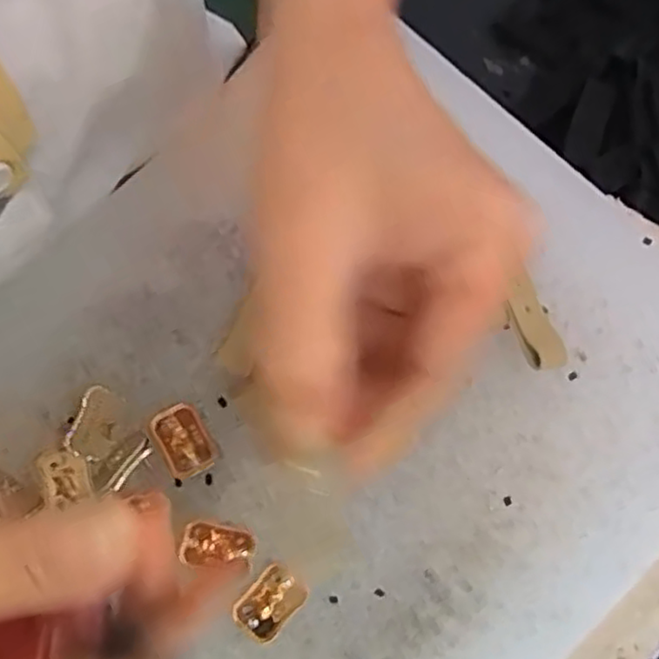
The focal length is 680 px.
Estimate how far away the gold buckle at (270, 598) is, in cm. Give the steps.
Endpoints: (292, 574), (244, 631)
Physical size ~ 2.7 cm
Apparent size = sqrt((292 - 244)**2 + (631 - 574)**2) = 75 px
Depth = focal length * physical size / apparent size = 680 * 2.7 / 75 = 24.5 cm
